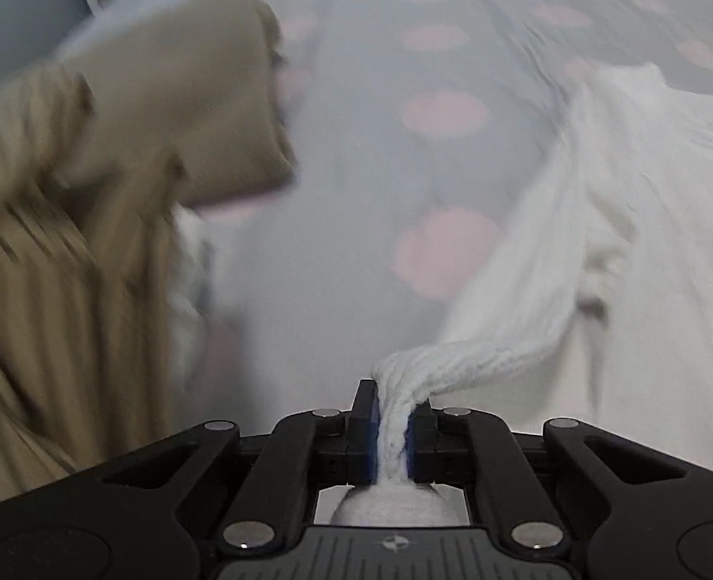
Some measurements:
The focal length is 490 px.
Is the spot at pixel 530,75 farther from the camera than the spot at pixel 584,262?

yep

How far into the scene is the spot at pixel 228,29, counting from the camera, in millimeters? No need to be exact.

368 millimetres

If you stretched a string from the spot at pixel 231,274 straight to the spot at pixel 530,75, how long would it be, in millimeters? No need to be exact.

317 millimetres

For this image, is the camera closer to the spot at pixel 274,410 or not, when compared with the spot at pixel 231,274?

yep

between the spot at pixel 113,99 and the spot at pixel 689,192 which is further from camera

the spot at pixel 113,99

